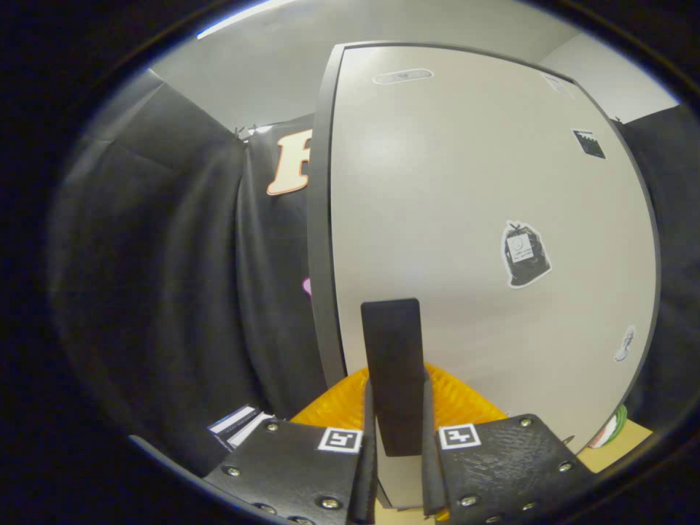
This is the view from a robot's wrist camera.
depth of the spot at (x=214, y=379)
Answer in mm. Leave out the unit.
562

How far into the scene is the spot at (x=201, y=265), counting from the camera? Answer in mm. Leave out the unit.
621

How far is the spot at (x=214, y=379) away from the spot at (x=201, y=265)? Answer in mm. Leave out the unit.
392

